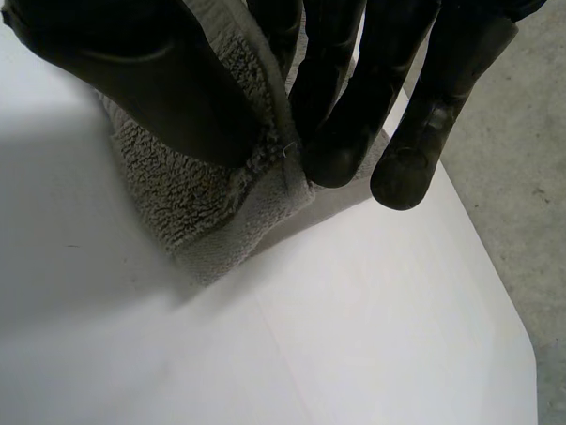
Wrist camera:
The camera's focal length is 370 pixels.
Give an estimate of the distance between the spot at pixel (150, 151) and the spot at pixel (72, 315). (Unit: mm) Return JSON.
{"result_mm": 63}
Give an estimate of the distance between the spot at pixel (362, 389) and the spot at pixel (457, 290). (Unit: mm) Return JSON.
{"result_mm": 254}
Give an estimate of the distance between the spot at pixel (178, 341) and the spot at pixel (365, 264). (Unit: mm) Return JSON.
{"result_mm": 172}
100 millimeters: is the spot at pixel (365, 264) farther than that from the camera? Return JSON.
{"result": true}
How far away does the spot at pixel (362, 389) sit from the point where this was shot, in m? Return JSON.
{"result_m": 0.212}
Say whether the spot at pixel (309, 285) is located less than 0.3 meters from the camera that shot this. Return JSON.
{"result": true}
